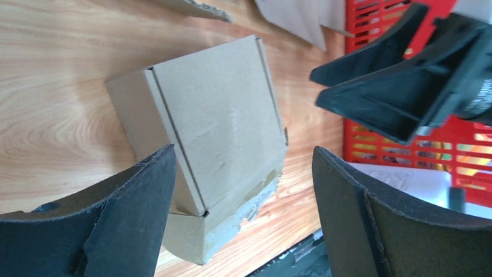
Input: what sideways move puts the gripper in line with the box at x=195, y=103? Round it. Tell me briefly.
Output: 3cm left to line up with the box at x=195, y=103.
Input: How far should I advance the hand so its fingertips are level with the box at x=195, y=103? Round it. Tell me briefly.
Output: Something like 5cm.
